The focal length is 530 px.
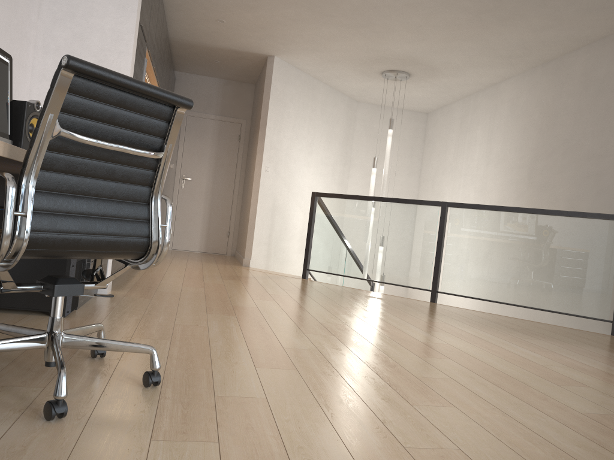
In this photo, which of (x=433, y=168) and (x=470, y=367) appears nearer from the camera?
(x=470, y=367)

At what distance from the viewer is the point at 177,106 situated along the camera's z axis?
1743mm

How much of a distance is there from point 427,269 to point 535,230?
1.07 metres

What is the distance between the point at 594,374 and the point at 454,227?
2459 millimetres

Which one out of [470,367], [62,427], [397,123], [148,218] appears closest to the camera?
[62,427]

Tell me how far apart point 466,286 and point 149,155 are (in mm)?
4019

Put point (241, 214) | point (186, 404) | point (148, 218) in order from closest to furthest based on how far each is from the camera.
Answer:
point (186, 404) → point (148, 218) → point (241, 214)

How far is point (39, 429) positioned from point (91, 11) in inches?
117

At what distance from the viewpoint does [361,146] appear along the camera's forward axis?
8653 mm

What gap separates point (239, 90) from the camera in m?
8.23

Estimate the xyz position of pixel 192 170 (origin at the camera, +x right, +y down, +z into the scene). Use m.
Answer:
(-1.75, -0.91, 8.12)

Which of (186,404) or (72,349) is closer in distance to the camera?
(186,404)

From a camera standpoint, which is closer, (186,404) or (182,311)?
(186,404)

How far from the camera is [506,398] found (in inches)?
86.6

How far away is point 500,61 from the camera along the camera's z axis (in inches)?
236

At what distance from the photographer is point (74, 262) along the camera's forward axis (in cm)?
274

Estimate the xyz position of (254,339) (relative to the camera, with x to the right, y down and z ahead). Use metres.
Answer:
(-0.27, 0.56, 2.72)

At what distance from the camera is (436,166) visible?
8310 millimetres

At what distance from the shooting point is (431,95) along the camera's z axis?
773cm

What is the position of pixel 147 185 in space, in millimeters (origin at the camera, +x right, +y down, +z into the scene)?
(-544, -153, 1816)

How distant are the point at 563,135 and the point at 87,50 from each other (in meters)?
4.51

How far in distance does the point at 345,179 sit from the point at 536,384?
6254 millimetres

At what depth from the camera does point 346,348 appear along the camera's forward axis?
278 centimetres
